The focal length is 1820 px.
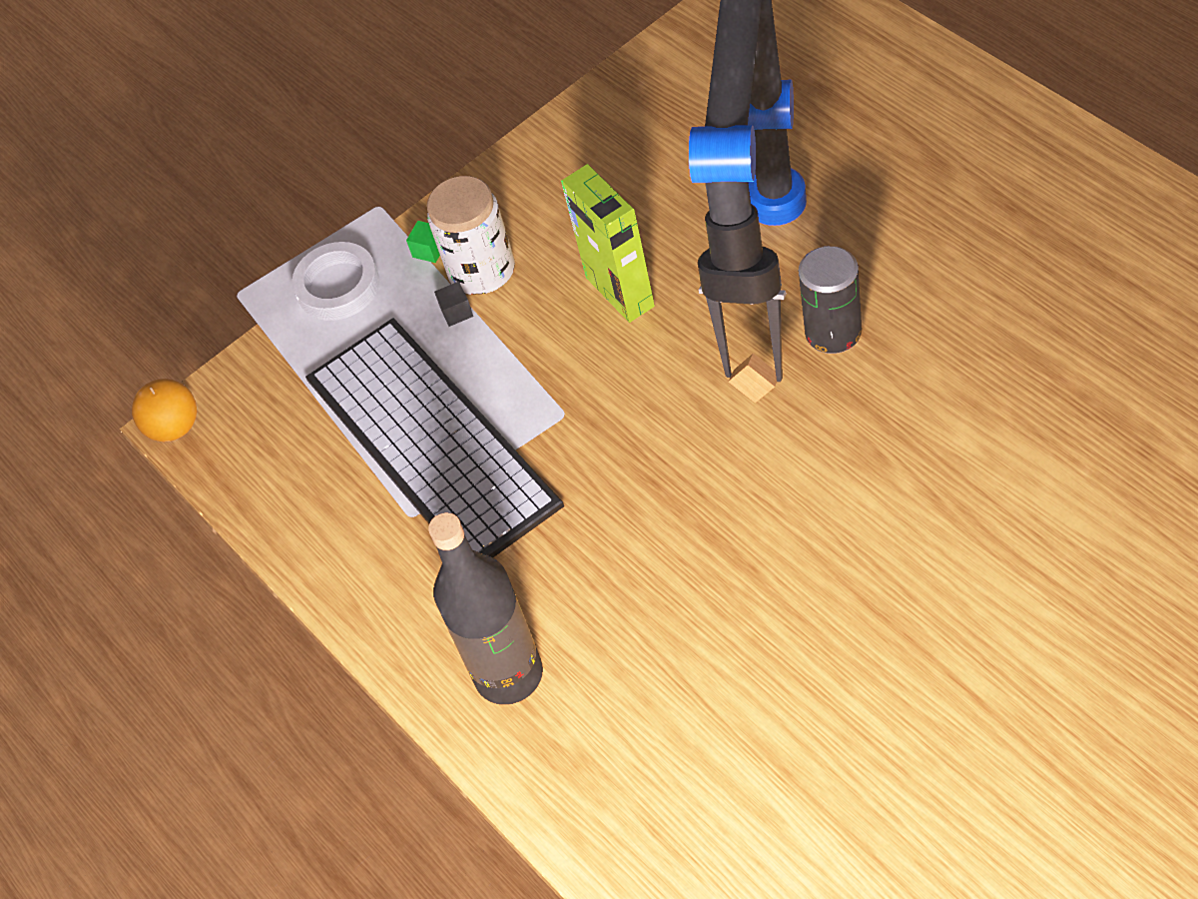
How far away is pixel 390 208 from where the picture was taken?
11.547 ft

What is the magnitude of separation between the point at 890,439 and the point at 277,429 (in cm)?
72.3

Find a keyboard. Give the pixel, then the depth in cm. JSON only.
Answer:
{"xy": [433, 440], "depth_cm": 210.4}

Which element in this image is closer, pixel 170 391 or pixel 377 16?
pixel 170 391

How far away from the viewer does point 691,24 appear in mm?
2437

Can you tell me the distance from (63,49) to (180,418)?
2083mm

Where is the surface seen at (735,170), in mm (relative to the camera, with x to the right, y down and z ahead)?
(134, -274, 1785)

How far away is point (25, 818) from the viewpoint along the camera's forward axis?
9.537 ft

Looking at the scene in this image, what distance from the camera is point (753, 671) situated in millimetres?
1892

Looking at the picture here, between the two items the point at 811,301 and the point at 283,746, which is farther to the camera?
the point at 283,746

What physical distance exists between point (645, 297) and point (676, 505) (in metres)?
0.281

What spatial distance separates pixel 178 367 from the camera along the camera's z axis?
338.1 centimetres

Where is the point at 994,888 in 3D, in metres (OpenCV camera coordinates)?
(0.376, 0.417, 1.726)

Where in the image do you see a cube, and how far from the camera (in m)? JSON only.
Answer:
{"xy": [422, 243], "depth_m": 2.249}

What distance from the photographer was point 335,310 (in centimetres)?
223.1

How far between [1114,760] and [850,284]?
22.96 inches

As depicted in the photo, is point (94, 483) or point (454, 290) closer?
point (454, 290)

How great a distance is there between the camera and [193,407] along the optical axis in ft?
7.072

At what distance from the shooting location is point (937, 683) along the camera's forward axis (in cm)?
185.2
